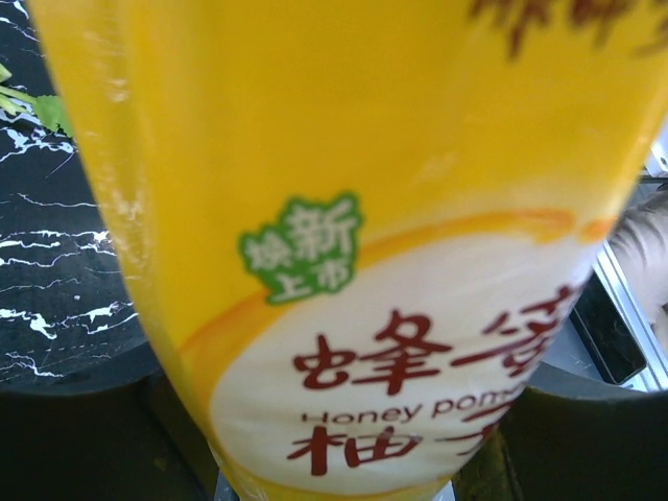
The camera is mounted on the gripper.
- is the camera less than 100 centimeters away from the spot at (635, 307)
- yes
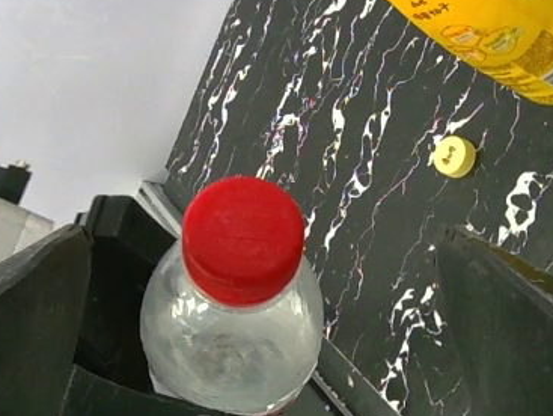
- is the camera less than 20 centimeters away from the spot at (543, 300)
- yes
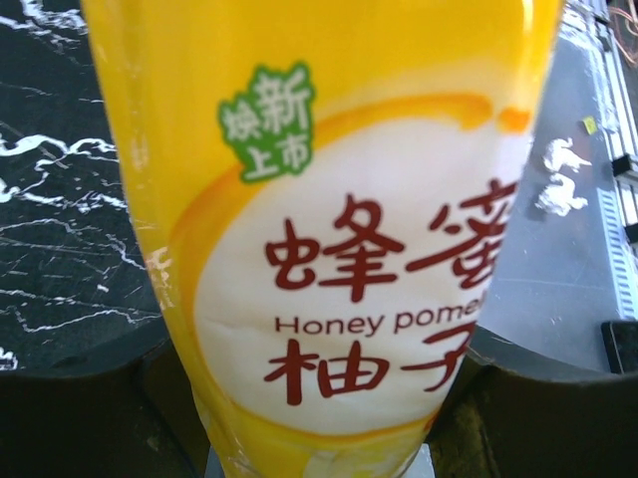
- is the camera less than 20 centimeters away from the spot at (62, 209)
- no
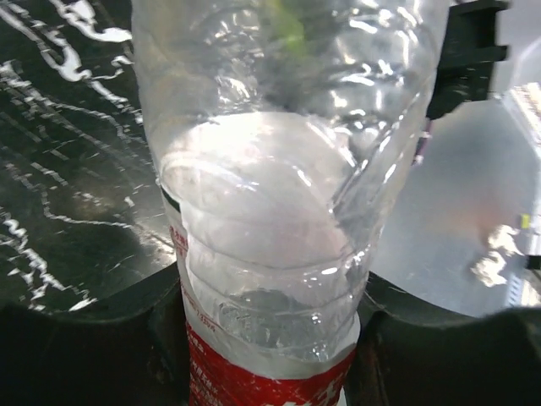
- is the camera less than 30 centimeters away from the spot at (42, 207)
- yes
